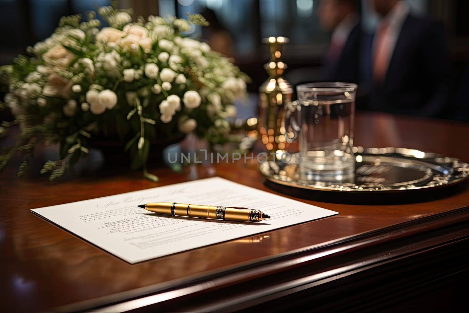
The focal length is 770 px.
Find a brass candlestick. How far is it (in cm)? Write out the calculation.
Location: (274, 98)
Opposite edges: (272, 159), (276, 37)
Apparent span = √((276 − 272)² + (159 − 37)²) = 122 px
True span ≈ 17.4 cm
Depth = focal length × true span ÷ apparent span = 770 × 17.4 ÷ 122 = 109.8 cm
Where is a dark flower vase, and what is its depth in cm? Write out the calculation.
Location: (124, 157)
Opposite edges: (91, 147), (183, 139)
Apparent span = √((183 − 91)² + (147 − 139)²) = 92 px
True span ≈ 12.9 cm
Depth = focal length × true span ÷ apparent span = 770 × 12.9 ÷ 92 = 108.0 cm
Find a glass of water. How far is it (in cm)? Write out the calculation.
Location: (326, 130)
Opposite edges: (325, 82), (328, 181)
Apparent span = √((328 − 325)² + (181 − 82)²) = 99 px
True span ≈ 12.2 cm
Depth = focal length × true span ÷ apparent span = 770 × 12.2 ÷ 99 = 94.9 cm
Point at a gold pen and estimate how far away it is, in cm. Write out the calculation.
Location: (206, 211)
Opposite edges: (138, 206), (269, 216)
Apparent span = √((269 − 138)² + (216 − 206)²) = 131 px
True span ≈ 14.0 cm
Depth = focal length × true span ÷ apparent span = 770 × 14.0 ÷ 131 = 82.3 cm
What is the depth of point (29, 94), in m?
1.043
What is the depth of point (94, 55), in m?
1.030
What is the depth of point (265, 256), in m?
0.728
